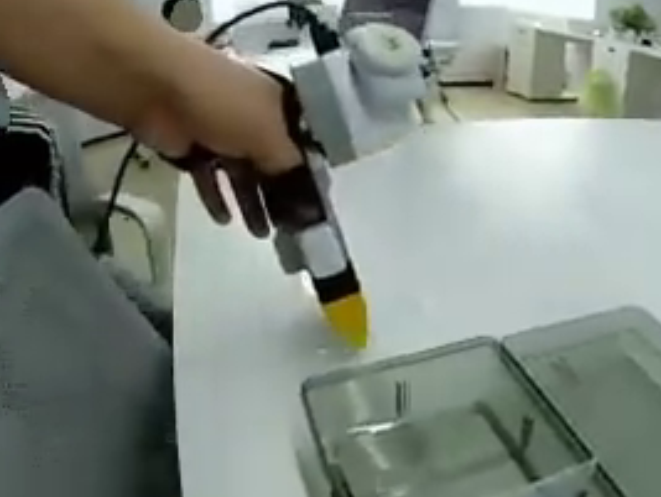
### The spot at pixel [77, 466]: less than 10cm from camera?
no

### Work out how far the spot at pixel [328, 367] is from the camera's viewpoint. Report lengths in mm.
349mm

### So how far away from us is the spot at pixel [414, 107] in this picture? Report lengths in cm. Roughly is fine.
30cm

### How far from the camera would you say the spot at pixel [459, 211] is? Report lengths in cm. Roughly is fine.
56cm

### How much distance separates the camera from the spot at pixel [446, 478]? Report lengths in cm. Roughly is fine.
26cm

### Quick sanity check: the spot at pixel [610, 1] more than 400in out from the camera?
no

